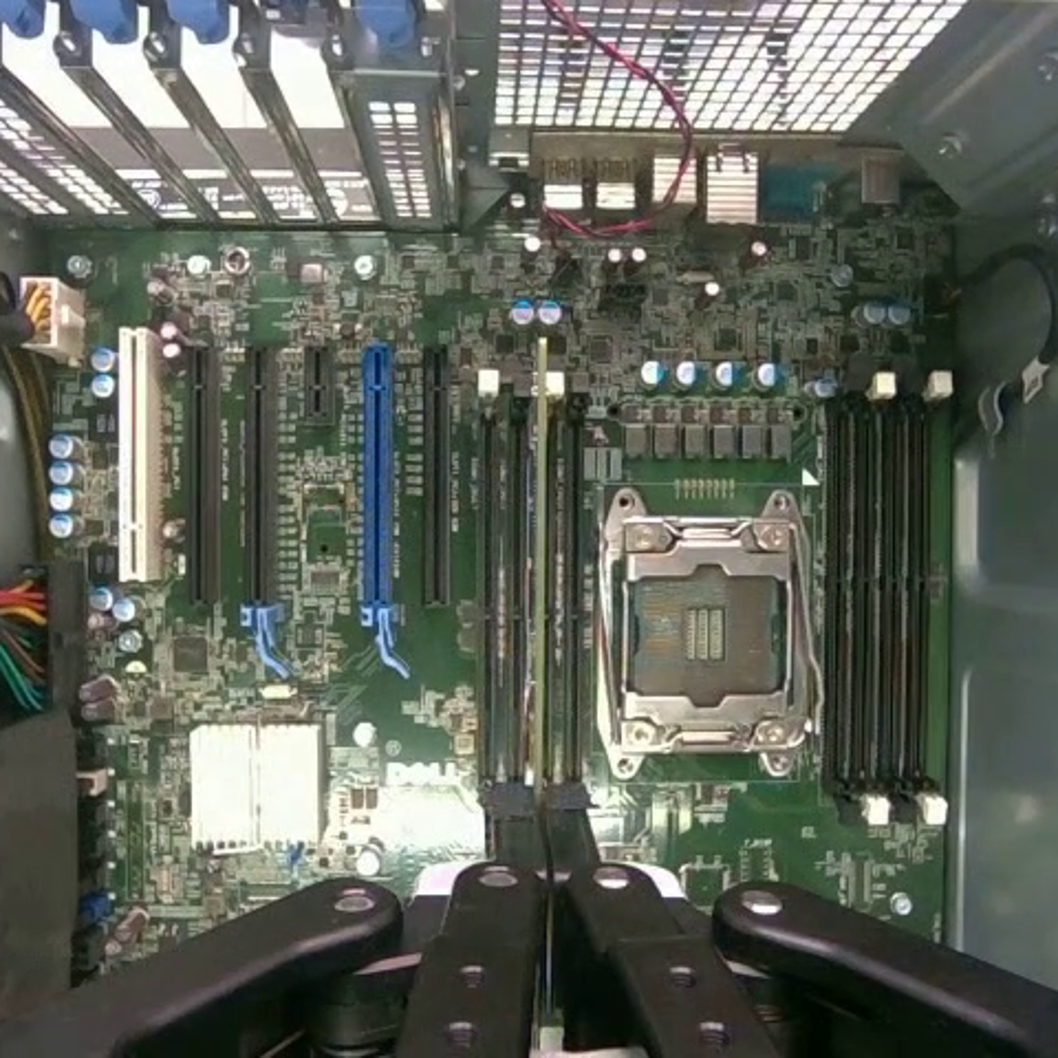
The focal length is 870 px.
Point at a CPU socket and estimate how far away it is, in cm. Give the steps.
Pixel: (706, 660)
Opposite edges: (705, 520), (708, 753)
Span in the image = sqrt((708 - 705)**2 + (753 - 520)**2) = 233 px
True span ~ 8.3 cm
Depth = focal length * true span / span in the image = 870 * 8.3 / 233 = 31.0 cm
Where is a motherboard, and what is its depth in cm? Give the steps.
Pixel: (441, 519)
Opposite edges: (90, 598), (945, 578)
Span in the image = sqrt((945 - 90)**2 + (598 - 578)**2) = 855 px
True span ~ 30.3 cm
Depth = focal length * true span / span in the image = 870 * 30.3 / 855 = 30.8 cm
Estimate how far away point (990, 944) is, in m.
0.291
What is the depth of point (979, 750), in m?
0.299
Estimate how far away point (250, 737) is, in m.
0.301
